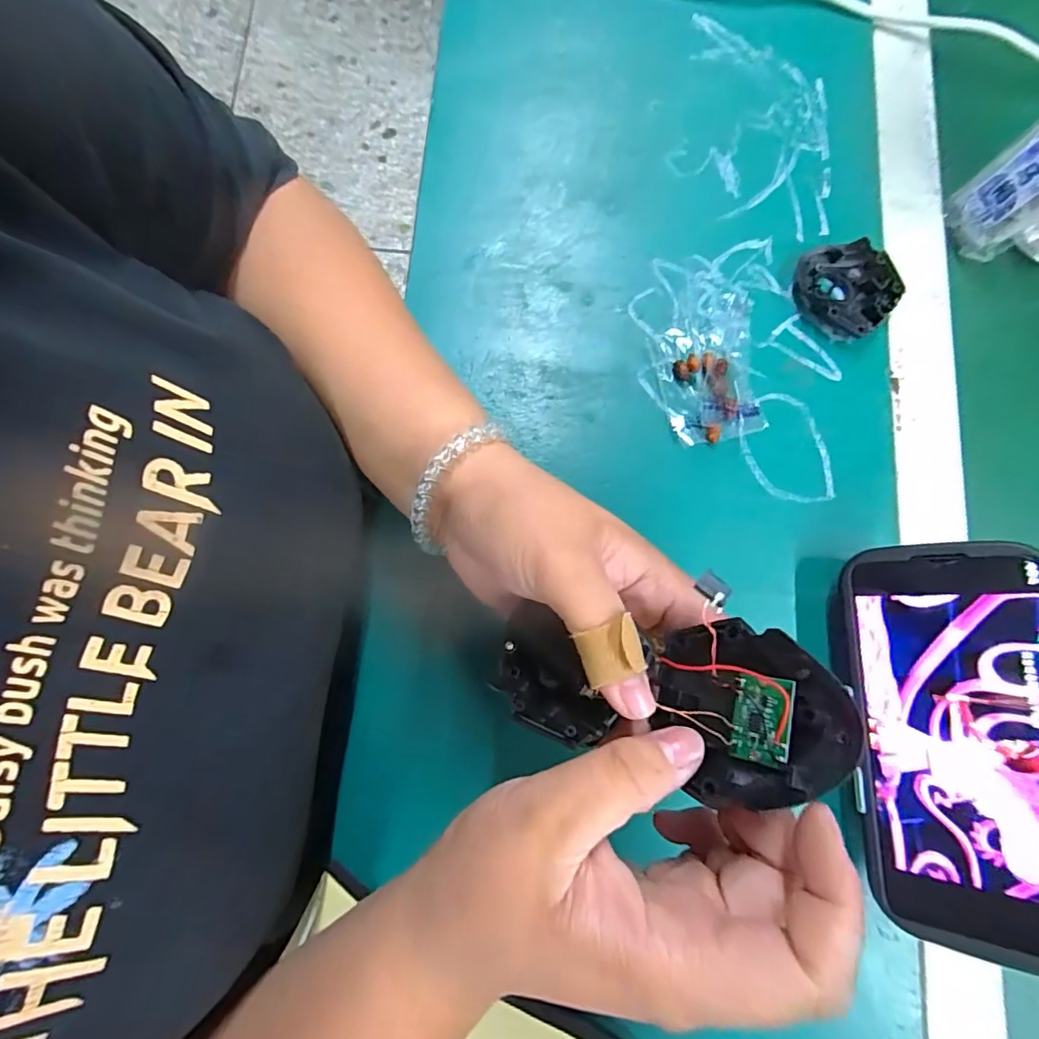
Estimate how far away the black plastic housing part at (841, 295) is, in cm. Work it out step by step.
Opposite edges: (791, 290), (905, 290)
Real span ≈ 6.9 cm
Apparent span = 905 − 791 = 114 px
Focal length ≈ 530 px
Depth = focal length × real span / apparent span = 530 × 6.9 / 114 = 32.1 cm
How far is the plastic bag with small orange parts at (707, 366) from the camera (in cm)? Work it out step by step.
Opposite edges: (670, 264), (692, 447)
Real span ≈ 11.1 cm
Apparent span = √((692 − 670)² + (447 − 264)²) = 184 px
Depth = focal length × real span / apparent span = 530 × 11.1 / 184 = 32.0 cm
